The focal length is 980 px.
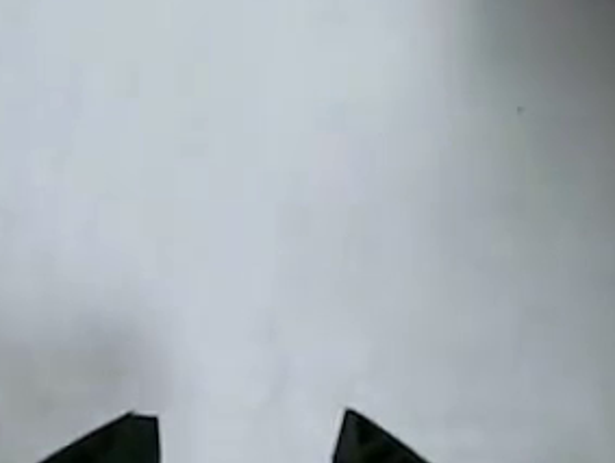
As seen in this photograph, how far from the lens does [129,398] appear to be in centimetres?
16.9

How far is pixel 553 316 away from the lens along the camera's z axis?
0.586 ft

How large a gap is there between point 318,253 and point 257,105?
1.22 inches

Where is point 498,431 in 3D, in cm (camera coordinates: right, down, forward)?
(3.3, 3.5, 17.2)

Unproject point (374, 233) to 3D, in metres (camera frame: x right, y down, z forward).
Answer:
(0.012, 0.000, 0.181)

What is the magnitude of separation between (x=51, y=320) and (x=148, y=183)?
31mm

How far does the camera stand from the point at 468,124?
18.9cm

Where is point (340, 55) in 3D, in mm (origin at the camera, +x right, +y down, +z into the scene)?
(6, -33, 191)

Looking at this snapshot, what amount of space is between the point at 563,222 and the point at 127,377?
8.4cm

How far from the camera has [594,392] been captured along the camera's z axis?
6.89 inches

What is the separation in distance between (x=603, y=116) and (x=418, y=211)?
0.039 metres

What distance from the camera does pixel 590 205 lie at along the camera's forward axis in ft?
0.608

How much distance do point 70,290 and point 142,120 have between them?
0.115 ft

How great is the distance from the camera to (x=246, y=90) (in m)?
0.188

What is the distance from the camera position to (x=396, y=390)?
0.567 ft

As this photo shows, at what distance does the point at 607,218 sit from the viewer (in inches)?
7.27

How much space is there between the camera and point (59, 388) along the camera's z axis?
0.169 m
